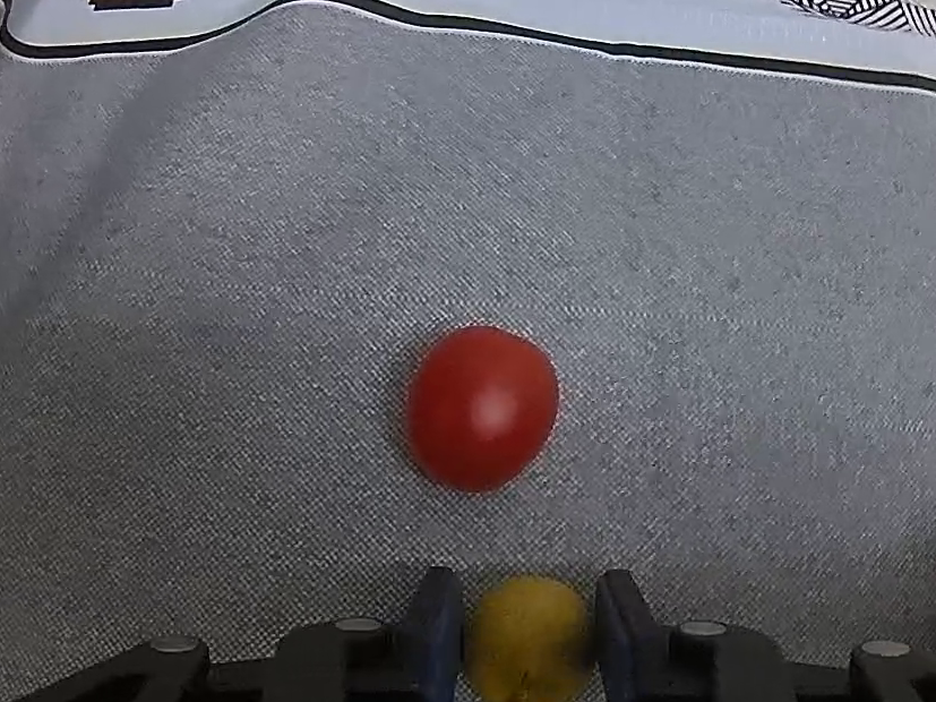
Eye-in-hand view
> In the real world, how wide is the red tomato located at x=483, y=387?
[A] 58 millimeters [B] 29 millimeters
B
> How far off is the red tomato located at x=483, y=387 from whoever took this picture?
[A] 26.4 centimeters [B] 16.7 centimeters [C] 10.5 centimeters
B
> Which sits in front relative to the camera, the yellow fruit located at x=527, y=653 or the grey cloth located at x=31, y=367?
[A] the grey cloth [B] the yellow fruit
B
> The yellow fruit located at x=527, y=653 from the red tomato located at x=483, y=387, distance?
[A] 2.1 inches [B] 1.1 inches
A
